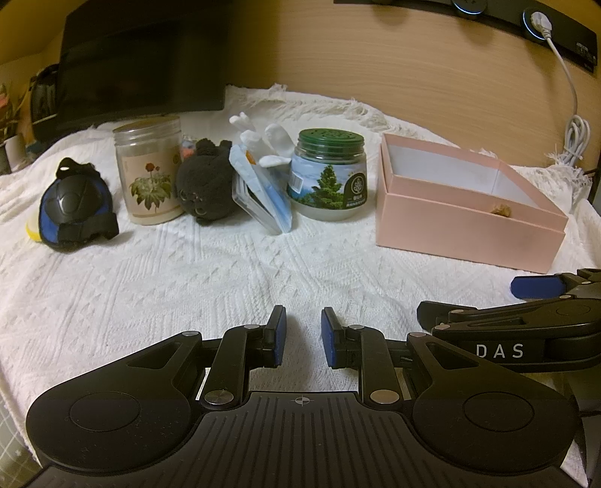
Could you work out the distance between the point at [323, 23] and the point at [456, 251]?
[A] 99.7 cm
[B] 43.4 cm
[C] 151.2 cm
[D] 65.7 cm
B
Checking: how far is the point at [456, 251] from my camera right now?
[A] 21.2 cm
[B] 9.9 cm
A
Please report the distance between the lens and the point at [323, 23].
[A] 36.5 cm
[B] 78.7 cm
A
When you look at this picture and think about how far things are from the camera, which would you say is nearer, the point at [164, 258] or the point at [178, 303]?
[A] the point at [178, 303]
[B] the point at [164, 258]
A
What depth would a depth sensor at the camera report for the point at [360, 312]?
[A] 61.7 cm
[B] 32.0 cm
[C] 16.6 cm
C
